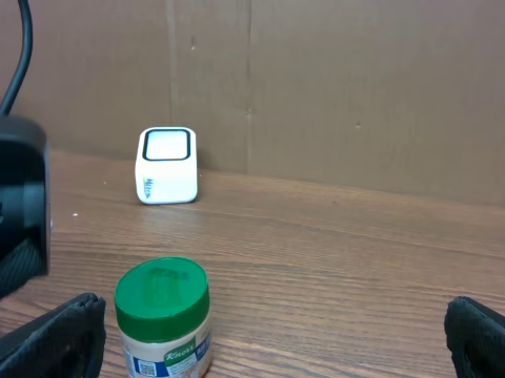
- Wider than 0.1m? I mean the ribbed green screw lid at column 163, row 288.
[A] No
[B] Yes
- A
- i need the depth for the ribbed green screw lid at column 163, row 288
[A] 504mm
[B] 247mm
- B
